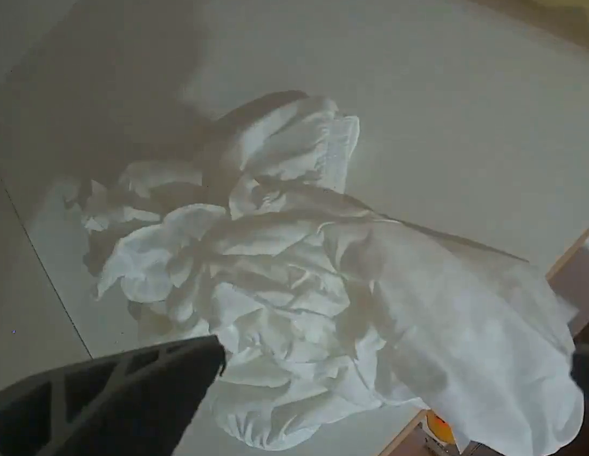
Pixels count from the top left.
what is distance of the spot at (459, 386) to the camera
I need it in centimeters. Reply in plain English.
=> Maybe 22.3 cm.
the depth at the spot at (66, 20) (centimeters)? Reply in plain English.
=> Depth: 54.4 cm.
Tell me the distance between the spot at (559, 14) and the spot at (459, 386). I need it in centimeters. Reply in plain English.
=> Approximately 24.4 cm.
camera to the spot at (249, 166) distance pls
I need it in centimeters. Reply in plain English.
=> Close to 34.3 cm.
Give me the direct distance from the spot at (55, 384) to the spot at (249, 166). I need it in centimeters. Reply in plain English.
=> Best guess: 26.7 cm.
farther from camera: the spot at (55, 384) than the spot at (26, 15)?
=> no
